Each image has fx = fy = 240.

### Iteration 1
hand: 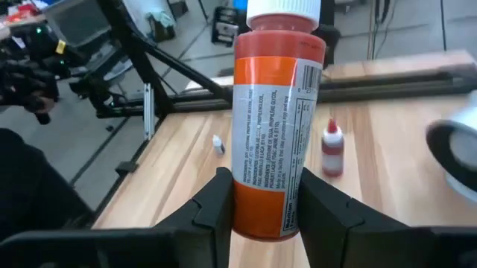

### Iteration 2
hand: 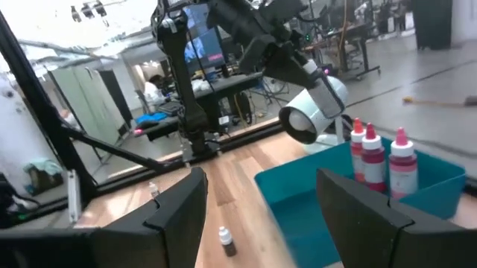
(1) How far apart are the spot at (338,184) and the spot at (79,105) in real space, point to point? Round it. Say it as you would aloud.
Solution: one hundred seventy-nine inches
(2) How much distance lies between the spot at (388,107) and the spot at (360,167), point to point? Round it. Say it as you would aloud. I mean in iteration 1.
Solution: seven inches
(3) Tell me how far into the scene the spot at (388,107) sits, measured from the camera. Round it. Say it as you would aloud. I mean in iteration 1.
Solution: twenty inches
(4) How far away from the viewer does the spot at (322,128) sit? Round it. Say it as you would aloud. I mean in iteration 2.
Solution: twenty-one inches
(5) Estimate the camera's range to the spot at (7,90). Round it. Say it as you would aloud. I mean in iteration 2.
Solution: one hundred thirty-eight inches
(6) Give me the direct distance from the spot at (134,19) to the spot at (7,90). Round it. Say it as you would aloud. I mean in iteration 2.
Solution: eighty-four inches
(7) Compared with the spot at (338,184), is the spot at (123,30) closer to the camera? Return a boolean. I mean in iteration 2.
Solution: false
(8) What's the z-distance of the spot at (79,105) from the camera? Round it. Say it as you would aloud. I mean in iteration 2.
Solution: one hundred forty-nine inches
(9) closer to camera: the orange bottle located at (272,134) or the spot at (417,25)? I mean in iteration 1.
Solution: the orange bottle located at (272,134)
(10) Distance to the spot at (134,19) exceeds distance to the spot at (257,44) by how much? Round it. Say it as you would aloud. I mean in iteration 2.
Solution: one hundred forty-two inches
